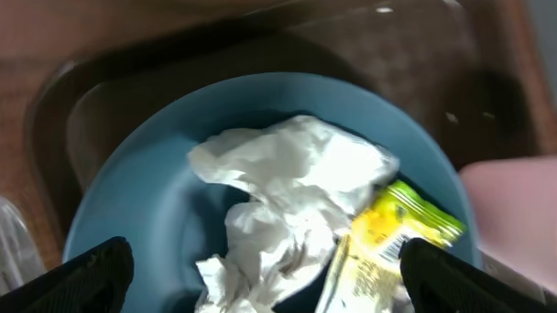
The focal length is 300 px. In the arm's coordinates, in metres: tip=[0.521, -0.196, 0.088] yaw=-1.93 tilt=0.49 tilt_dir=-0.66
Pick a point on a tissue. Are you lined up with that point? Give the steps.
Tissue: at (291, 179)
Spot straight below the gripper: (247, 219)
Gap right in the picture ≈ 0.021 m
Gap up in the picture ≈ 0.020 m
Picture right, in the arm's axes = (cos(yaw), sin(yaw)) = (cos(-1.93), sin(-1.93)) = (-0.352, -0.936)
Picture up, in the arm's axes = (-sin(yaw), cos(yaw)) = (0.936, -0.352)
Move = gap right × picture right + gap up × picture up = 0.021 × (-0.352, -0.936) + 0.020 × (0.936, -0.352) = (0.011, -0.027) m
Goal = tip + move = (0.521, -0.196) + (0.011, -0.027) = (0.532, -0.223) m
Distance to move = √(0.011² + (-0.027)²) = 0.029 m
Lined up (within 0.02 m)? 0.029 ≥ 0.02, so no
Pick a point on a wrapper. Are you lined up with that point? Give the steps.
Wrapper: at (392, 235)
Spot straight below the gripper: (247, 219)
Gap right in the picture ≈ 0.078 m
Gap up in the picture ≈ -0.012 m
Picture right, in the arm's axes = (cos(yaw), sin(yaw)) = (cos(-1.93), sin(-1.93)) = (-0.352, -0.936)
Picture up, in the arm's axes = (-sin(yaw), cos(yaw)) = (0.936, -0.352)
Move = gap right × picture right + gap up × picture up = 0.078 × (-0.352, -0.936) + (-0.012) × (0.936, -0.352) = (-0.039, -0.069) m
Goal = tip + move = (0.521, -0.196) + (-0.039, -0.069) = (0.482, -0.265) m
Distance to move = √((-0.039)² + (-0.069)²) = 0.079 m
Lined up (within 0.02 m)? 0.079 ≥ 0.02, so no
